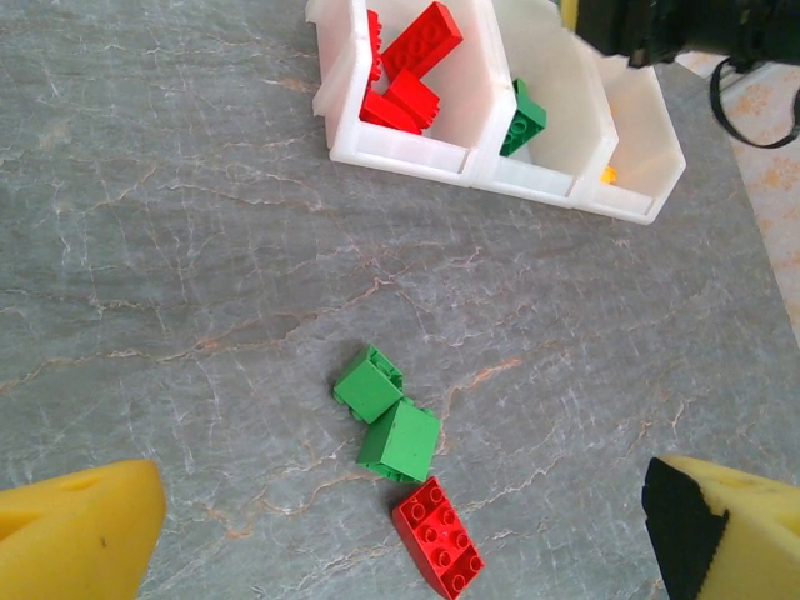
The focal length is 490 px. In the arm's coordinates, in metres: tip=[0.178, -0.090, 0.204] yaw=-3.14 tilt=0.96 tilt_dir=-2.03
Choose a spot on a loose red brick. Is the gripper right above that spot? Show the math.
Loose red brick: at (440, 540)
Going straight down, the gripper lands at: (200, 489)
Gap right in the picture ≈ 0.136 m
Gap up in the picture ≈ -0.029 m
Picture right, in the arm's axes = (cos(yaw), sin(yaw)) = (cos(-3.14), sin(-3.14)) = (-1.000, -0.002)
Picture up, in the arm's axes = (-sin(yaw), cos(yaw)) = (0.002, -1.000)
Move = gap right × picture right + gap up × picture up = 0.136 × (-1.000, -0.002) + (-0.029) × (0.002, -1.000) = (-0.136, 0.029) m
Target = tip + move = (0.178, -0.090) + (-0.136, 0.029) = (0.042, -0.061) m
Distance to move = √((-0.136)² + 0.029²) = 0.139 m
Lined up (within 0.02 m)? 0.139 ≥ 0.02, so no
